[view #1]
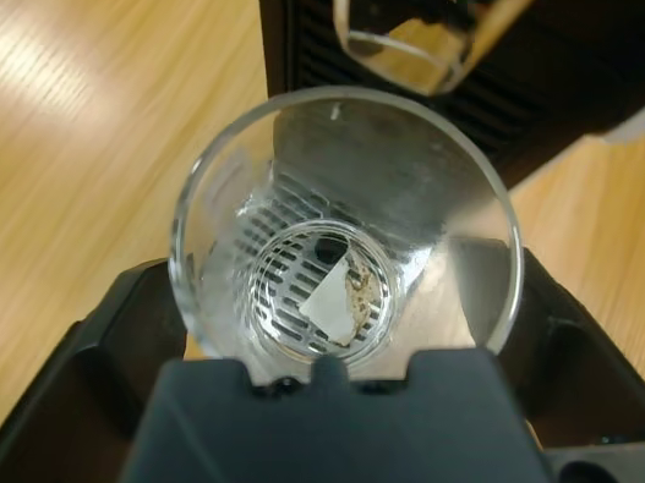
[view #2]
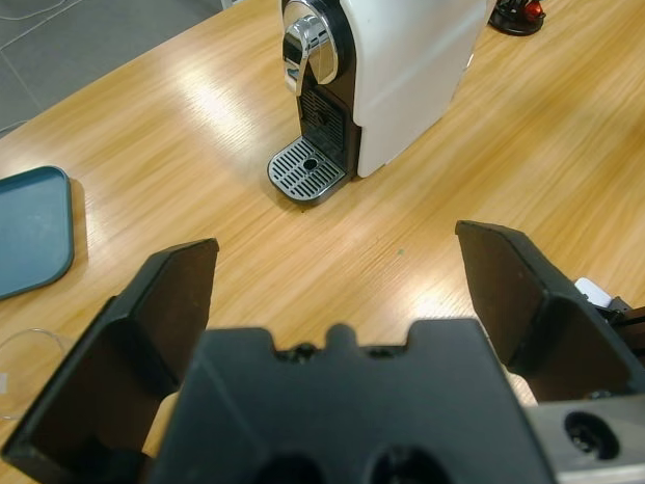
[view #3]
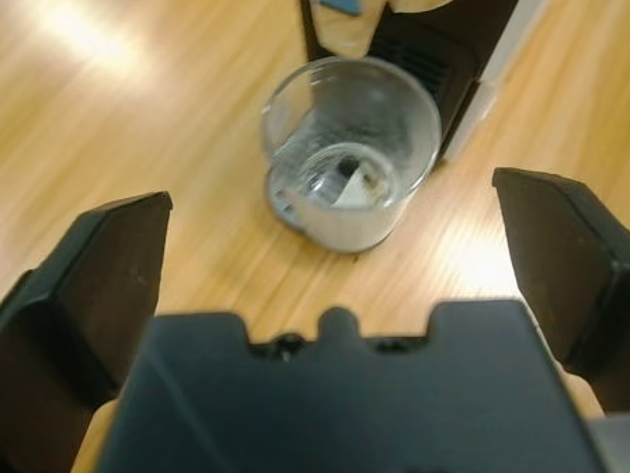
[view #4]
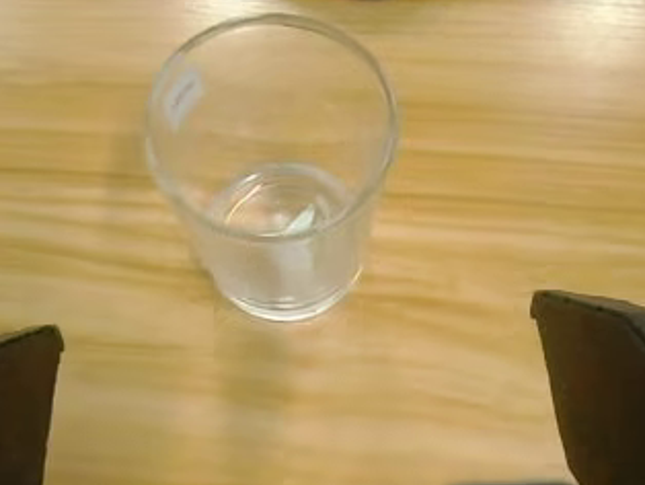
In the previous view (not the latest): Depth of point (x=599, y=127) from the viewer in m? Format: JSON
{"value_m": 0.281}
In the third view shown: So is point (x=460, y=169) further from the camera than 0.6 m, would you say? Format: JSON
{"value": false}
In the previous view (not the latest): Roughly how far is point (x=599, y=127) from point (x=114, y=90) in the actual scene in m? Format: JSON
{"value_m": 0.347}
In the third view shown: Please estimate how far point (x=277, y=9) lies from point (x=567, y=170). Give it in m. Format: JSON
{"value_m": 0.244}
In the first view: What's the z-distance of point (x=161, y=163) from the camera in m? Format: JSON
{"value_m": 0.193}
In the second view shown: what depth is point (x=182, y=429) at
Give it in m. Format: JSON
{"value_m": 0.044}
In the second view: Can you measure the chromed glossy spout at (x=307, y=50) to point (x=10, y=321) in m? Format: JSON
{"value_m": 0.431}
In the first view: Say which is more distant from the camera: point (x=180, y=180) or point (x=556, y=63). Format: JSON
{"value": "point (x=180, y=180)"}
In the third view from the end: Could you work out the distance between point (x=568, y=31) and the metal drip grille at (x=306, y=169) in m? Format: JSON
{"value_m": 0.554}
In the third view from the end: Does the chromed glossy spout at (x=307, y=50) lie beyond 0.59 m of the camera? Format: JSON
{"value": false}
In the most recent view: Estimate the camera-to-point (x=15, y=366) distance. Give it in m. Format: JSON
{"value_m": 0.100}
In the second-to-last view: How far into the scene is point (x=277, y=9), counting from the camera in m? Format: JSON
{"value_m": 0.321}
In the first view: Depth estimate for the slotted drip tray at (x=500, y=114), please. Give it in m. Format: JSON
{"value_m": 0.092}
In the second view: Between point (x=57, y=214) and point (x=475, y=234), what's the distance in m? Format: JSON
{"value_m": 0.489}
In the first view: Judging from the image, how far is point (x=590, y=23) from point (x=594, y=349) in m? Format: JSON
{"value_m": 0.060}
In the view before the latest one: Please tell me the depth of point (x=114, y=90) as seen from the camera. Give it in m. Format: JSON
{"value_m": 0.306}
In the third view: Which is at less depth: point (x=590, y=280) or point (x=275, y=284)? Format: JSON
{"value": "point (x=590, y=280)"}
